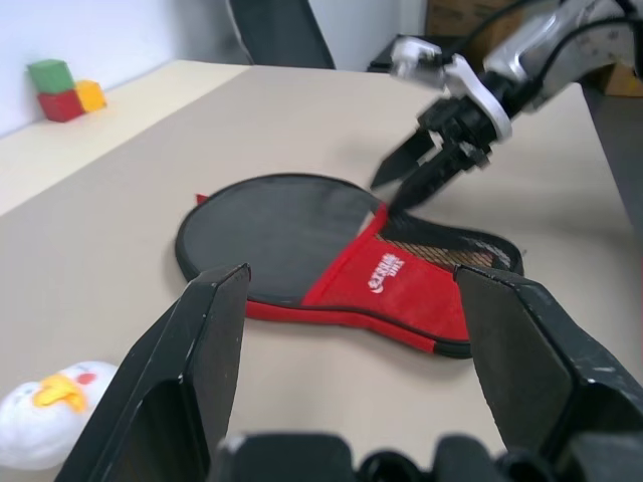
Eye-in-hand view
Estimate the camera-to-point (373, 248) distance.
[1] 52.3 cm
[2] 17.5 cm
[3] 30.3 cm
3
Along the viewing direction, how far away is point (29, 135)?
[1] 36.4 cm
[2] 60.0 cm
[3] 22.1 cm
2
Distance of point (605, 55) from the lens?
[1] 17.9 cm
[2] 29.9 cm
2
